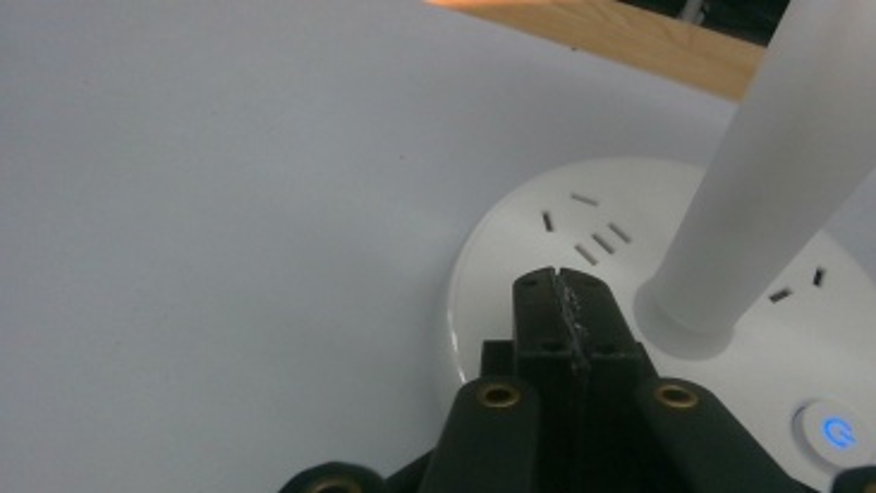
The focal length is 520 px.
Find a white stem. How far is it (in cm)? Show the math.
Position in the image: (810, 144)
Edge pixels: (746, 94), (855, 191)
Span in pixels = √((855 − 746)² + (191 − 94)²) = 146 px
True span ≈ 2.2 cm
Depth = focal length × true span ÷ span in pixels = 520 × 2.2 ÷ 146 = 7.8 cm
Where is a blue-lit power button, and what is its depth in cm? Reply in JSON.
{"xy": [831, 431], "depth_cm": 11.2}
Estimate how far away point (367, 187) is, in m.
0.183
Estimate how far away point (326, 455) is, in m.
0.130
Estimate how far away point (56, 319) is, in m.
0.145
